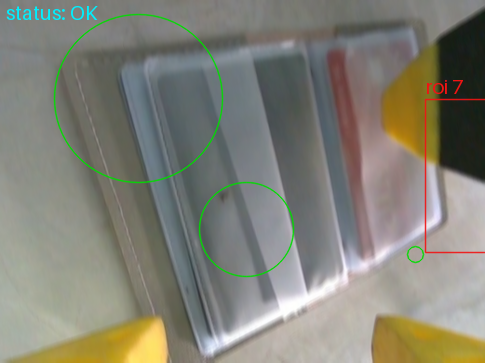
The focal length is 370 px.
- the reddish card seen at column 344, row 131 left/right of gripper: right
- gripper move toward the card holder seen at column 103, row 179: left by 0.05 meters / up by 0.03 meters / forward by 0.03 meters
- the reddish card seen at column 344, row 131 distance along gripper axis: 0.07 meters
